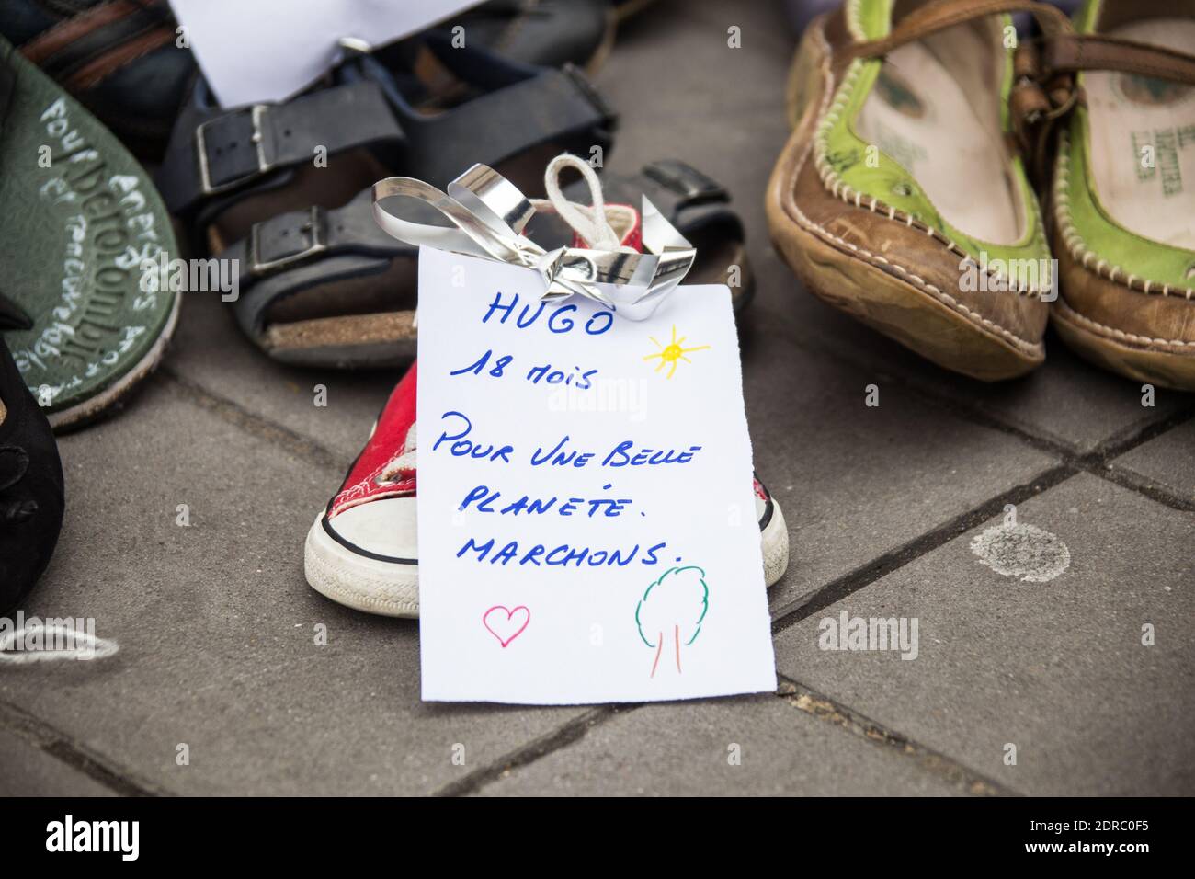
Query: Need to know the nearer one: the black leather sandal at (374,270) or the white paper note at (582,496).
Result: the white paper note
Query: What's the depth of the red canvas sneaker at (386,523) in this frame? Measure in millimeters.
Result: 551 mm
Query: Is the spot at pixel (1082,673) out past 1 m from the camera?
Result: no
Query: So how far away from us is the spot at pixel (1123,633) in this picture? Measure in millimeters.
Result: 551 mm
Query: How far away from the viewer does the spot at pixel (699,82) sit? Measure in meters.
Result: 0.938 m
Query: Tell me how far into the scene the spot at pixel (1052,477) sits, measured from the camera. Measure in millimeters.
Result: 630 mm
